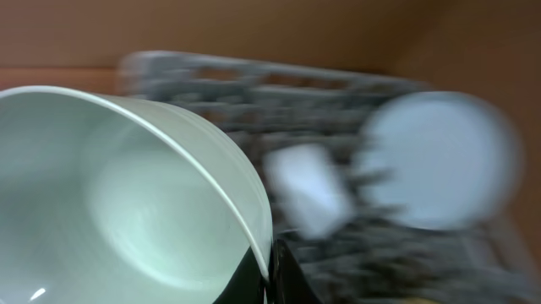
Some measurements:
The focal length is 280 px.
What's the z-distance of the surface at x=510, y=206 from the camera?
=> ~0.408 m
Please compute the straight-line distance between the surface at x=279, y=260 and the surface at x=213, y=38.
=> ~0.423 m
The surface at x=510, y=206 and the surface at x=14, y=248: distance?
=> ~0.554 m
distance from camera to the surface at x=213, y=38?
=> ~0.432 m
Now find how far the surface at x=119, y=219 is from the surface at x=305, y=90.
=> ~0.357 m
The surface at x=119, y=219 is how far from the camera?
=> ~0.135 m
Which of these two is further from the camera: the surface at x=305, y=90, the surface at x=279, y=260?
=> the surface at x=305, y=90
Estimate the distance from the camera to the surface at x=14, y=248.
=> ~0.109 m
